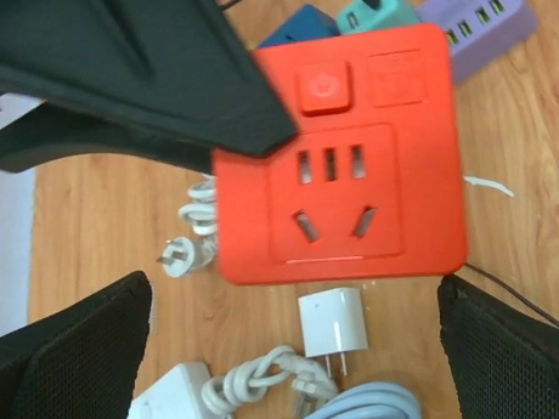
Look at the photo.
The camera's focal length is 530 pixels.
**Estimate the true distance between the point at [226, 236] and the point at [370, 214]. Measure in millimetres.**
35 mm

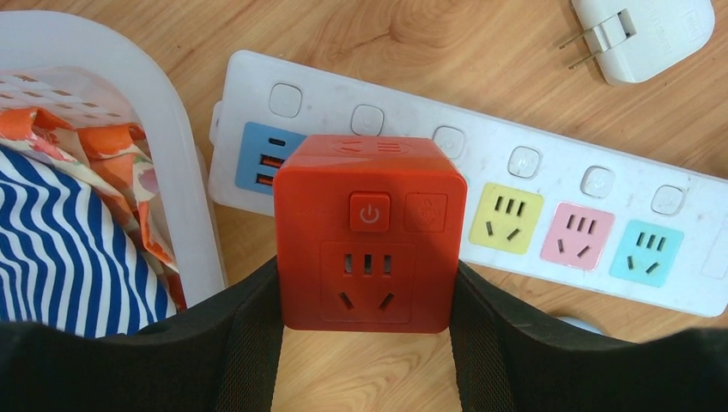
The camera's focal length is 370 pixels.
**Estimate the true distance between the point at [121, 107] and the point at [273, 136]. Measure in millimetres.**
64 mm

